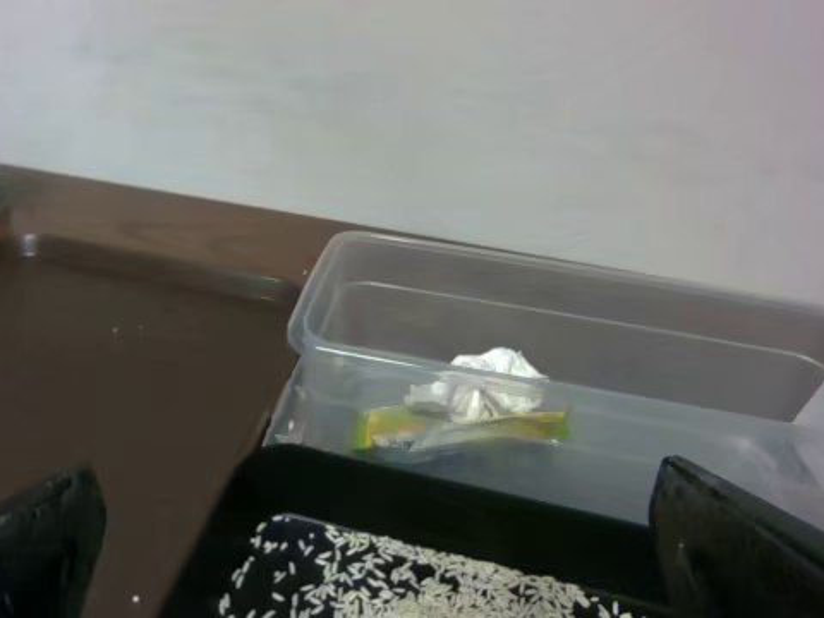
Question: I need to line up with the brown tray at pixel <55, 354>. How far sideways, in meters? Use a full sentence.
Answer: The left/right gap between the gripper fingers and the brown tray at pixel <55, 354> measures 0.21 meters to the left.

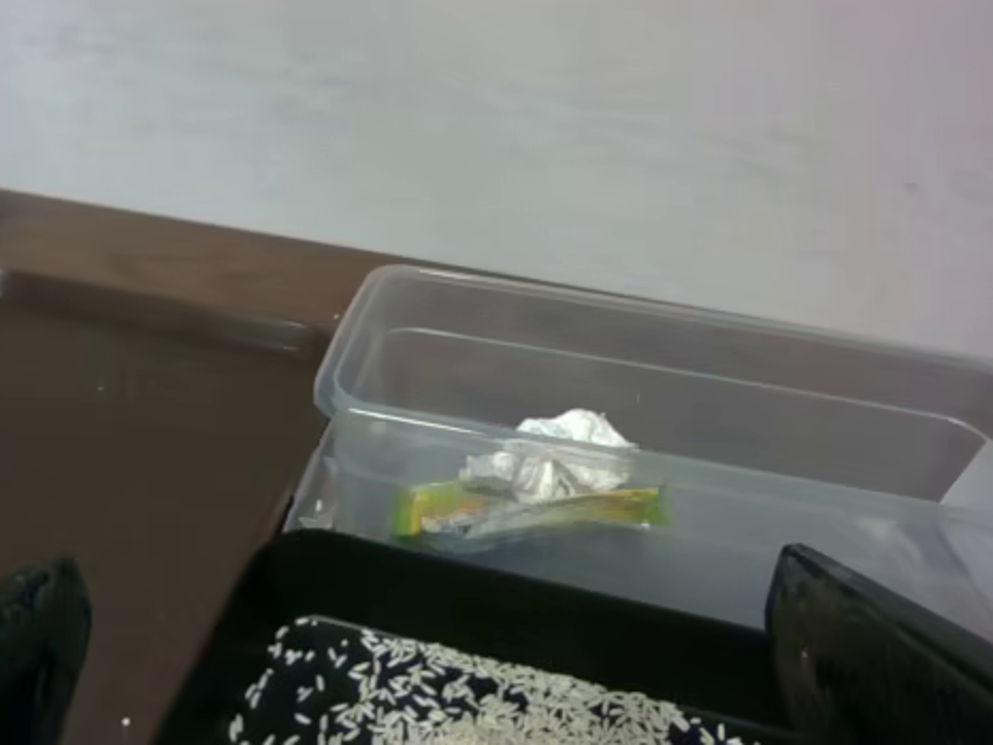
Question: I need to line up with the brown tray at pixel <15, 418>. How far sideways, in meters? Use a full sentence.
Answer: The left/right gap between the gripper fingers and the brown tray at pixel <15, 418> measures 0.22 meters to the left.

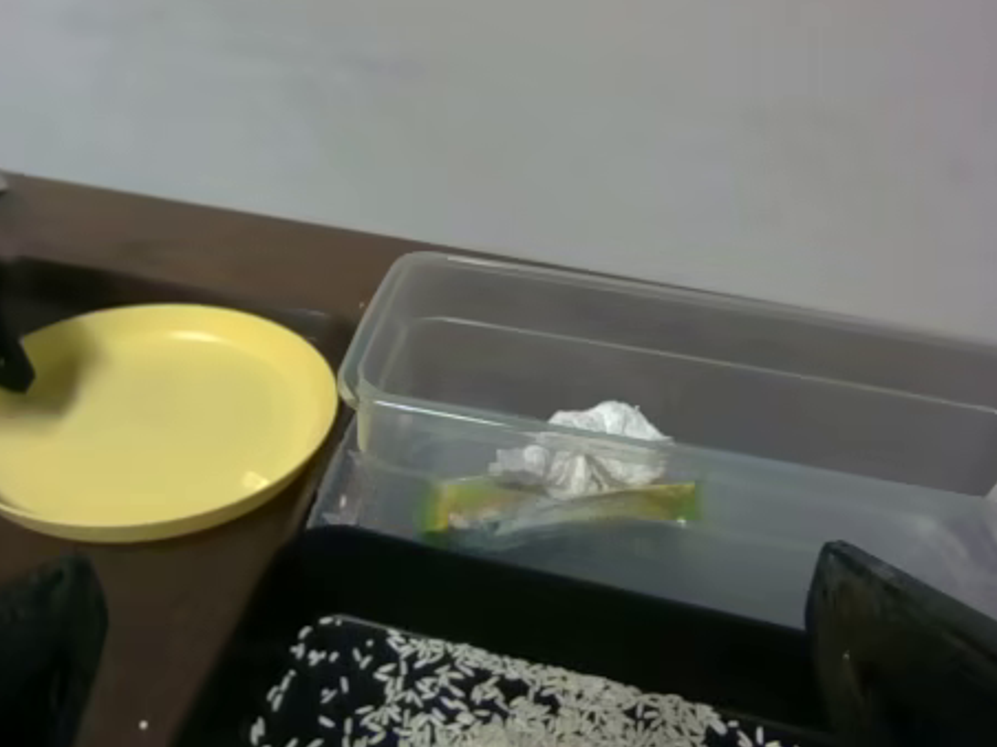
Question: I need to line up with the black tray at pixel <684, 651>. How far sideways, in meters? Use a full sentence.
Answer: The left/right gap between the gripper fingers and the black tray at pixel <684, 651> measures 0.08 meters to the right.

